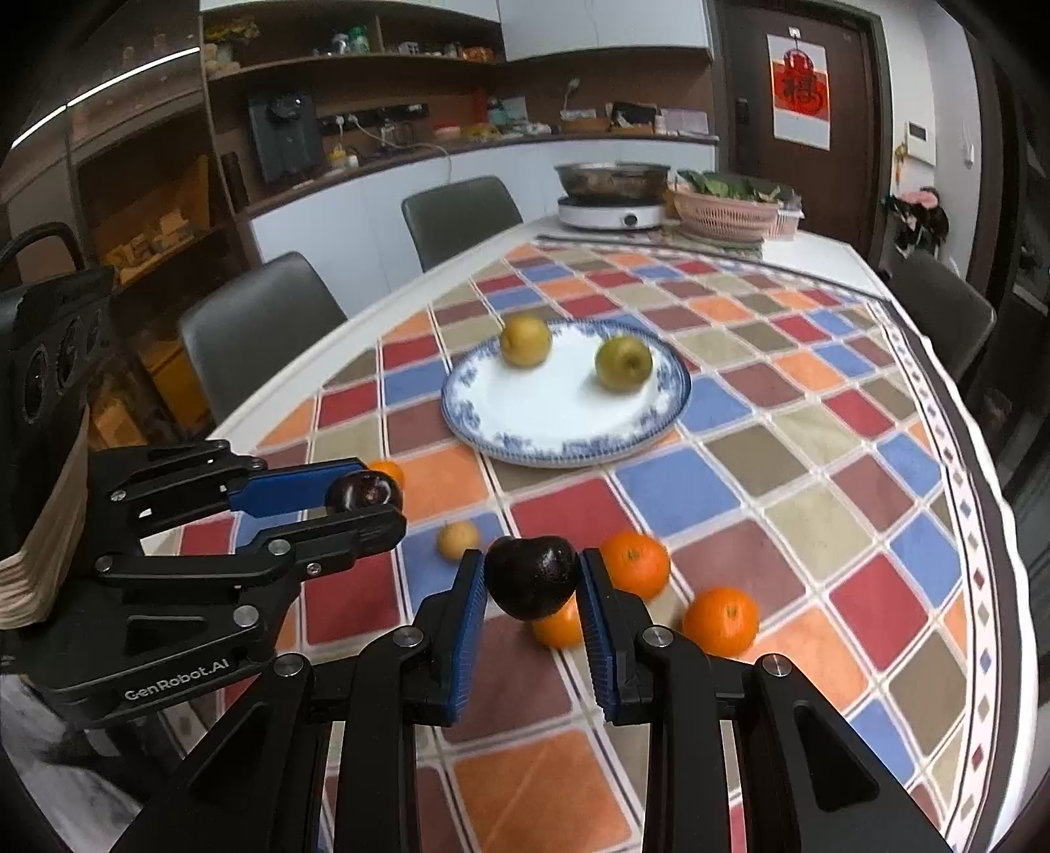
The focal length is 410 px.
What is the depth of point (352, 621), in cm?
21.5
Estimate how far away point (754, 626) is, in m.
0.160
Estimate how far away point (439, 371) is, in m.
0.410
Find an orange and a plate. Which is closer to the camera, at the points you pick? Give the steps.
Orange: at (636, 561), depth ≈ 19.3 cm
Plate: at (548, 416), depth ≈ 32.9 cm
Depths: 19.3 < 32.9
Answer: orange
